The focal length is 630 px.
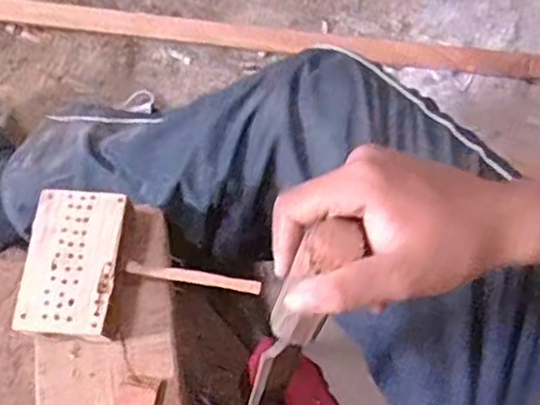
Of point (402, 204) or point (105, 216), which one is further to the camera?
point (105, 216)

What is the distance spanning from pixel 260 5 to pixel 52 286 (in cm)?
62.1

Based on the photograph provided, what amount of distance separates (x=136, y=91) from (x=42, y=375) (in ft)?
1.594

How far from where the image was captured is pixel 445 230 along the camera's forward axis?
12.37 inches

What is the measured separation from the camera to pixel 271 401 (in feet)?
2.397

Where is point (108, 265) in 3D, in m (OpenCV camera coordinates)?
(-0.136, 0.053, 0.526)

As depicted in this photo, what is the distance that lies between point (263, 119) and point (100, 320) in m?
0.236

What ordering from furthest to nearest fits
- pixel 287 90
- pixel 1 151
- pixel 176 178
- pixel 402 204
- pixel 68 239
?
pixel 1 151 → pixel 176 178 → pixel 287 90 → pixel 68 239 → pixel 402 204

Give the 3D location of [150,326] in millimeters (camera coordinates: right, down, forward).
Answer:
(-104, 108, 542)

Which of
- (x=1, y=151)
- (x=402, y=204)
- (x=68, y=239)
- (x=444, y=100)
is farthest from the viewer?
(x=444, y=100)

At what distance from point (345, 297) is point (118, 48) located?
748 mm

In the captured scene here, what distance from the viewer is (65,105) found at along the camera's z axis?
91.5cm

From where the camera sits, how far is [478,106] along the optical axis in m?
0.899

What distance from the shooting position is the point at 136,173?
2.229ft

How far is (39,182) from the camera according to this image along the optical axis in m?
0.725

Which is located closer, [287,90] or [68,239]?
[68,239]

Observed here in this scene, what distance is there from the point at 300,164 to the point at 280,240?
0.803ft

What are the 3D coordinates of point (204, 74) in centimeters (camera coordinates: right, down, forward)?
(-9.5, -18.2, 93.2)

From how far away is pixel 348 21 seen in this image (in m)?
0.964

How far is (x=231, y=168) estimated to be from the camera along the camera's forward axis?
641 millimetres

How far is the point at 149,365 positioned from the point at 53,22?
25.74 inches

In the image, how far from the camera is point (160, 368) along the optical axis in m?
0.525
